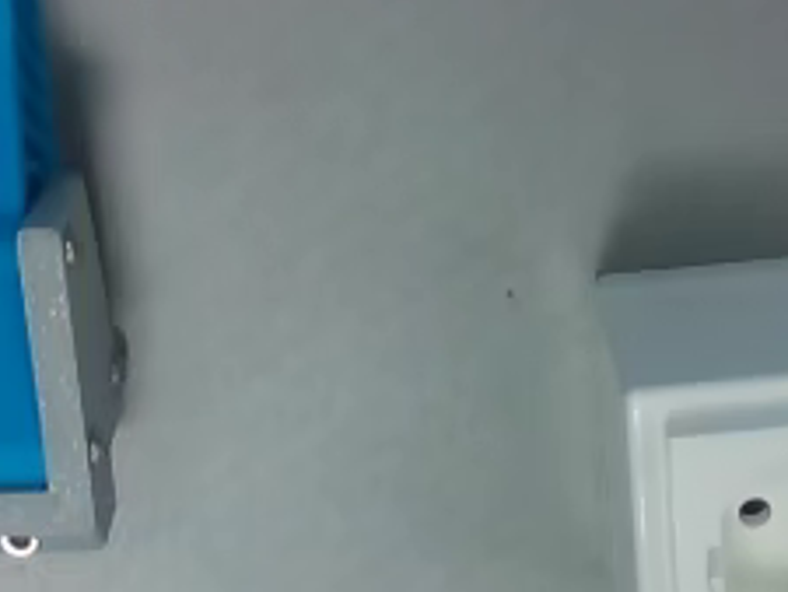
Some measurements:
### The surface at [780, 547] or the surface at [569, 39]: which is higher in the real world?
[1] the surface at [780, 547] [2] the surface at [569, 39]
1

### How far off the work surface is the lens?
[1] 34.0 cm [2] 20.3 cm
1

